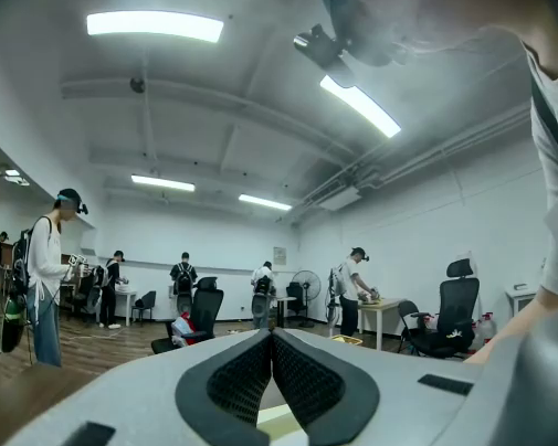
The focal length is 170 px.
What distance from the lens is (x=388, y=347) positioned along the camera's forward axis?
198.0 centimetres

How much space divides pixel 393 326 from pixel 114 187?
6.718 meters

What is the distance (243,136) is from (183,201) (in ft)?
7.321

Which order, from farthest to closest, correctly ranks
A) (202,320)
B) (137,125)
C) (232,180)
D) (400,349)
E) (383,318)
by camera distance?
(232,180)
(383,318)
(137,125)
(400,349)
(202,320)

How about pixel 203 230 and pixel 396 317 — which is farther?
pixel 203 230

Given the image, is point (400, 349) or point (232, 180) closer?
point (400, 349)

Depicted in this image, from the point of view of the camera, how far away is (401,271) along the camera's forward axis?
2.589 meters

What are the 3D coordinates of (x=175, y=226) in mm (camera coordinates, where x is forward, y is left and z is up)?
(3799, 2633, -41)

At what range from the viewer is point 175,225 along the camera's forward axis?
3.802 meters

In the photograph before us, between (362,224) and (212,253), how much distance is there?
12.178 ft

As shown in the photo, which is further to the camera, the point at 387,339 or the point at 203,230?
the point at 203,230

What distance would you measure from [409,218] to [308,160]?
220.7cm

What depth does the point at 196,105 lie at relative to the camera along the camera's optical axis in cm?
195.0

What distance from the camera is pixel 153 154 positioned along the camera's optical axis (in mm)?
2482

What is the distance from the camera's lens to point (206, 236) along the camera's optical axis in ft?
13.501

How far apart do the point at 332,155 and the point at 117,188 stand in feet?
15.921

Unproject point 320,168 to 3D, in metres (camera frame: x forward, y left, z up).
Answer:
(3.591, -0.914, 1.199)

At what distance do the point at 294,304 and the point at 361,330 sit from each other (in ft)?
6.278

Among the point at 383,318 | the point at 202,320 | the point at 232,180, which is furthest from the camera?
the point at 232,180

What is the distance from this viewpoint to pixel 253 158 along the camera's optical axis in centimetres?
325.1

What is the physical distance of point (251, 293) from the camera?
4290 millimetres

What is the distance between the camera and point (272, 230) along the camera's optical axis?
16.838 feet

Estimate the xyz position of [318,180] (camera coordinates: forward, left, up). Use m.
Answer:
(3.980, -0.952, 1.027)
